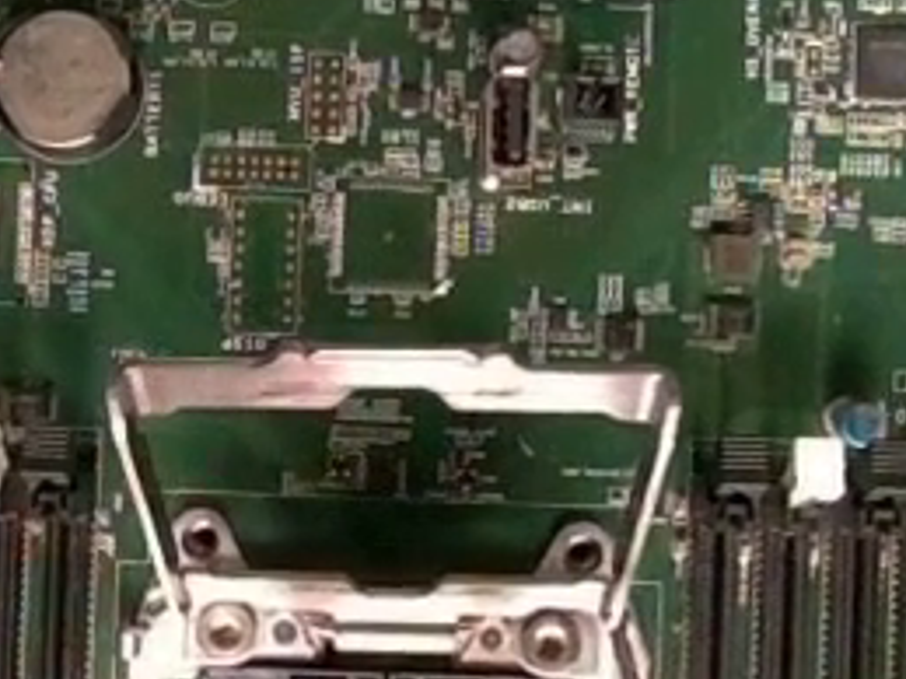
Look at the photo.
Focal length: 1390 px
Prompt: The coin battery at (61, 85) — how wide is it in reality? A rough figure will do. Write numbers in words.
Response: two centimetres

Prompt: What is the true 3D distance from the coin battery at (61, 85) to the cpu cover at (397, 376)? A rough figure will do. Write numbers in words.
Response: six centimetres

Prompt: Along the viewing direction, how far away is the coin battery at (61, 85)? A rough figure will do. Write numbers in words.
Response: twenty centimetres

